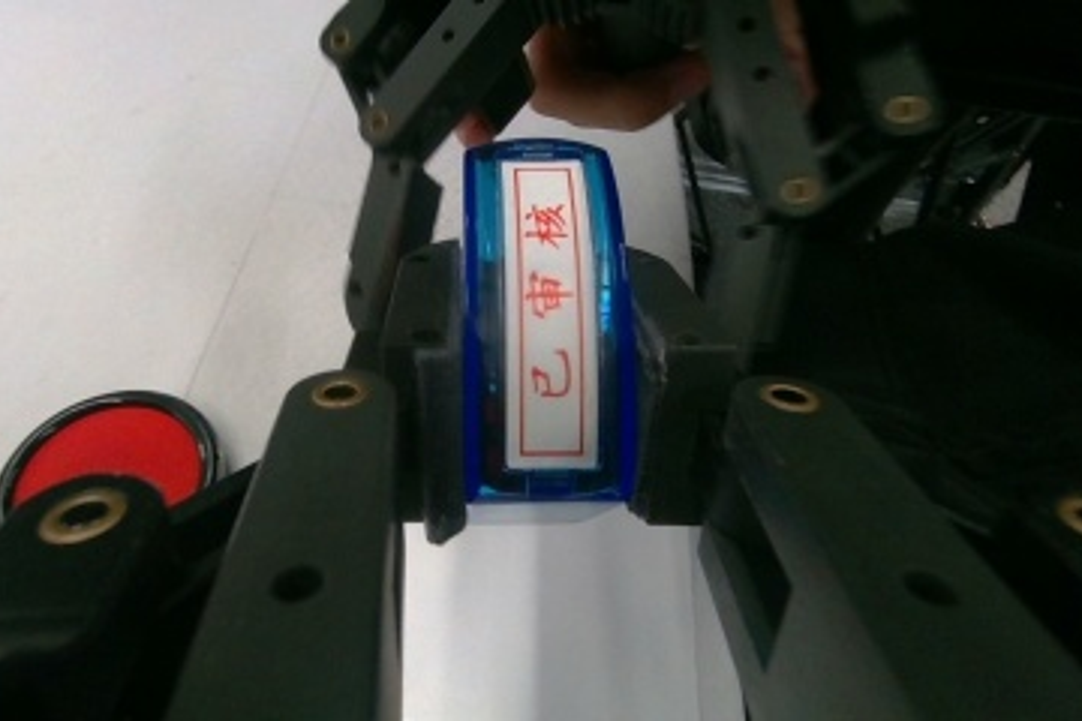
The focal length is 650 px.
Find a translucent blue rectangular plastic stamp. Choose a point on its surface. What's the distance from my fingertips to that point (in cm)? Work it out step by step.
Where the fingertips would meet: pixel (512, 332), depth ≈ 10.8 cm
Translucent blue rectangular plastic stamp: pixel (548, 340), depth ≈ 9.7 cm
Forward = object depth − fingertip depth = 9.7 − 10.8 = -1.1 cm
Right of the fingertips ≈ 0.5 cm
Down from the fingertips ≈ 0.2 cm
Distance = √(forward² + right² + down²) = √((-1.1)² + 0.5² + 0.2²) = 1.2 cm
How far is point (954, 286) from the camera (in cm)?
28.9
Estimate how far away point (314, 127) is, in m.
0.34
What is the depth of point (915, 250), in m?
0.31
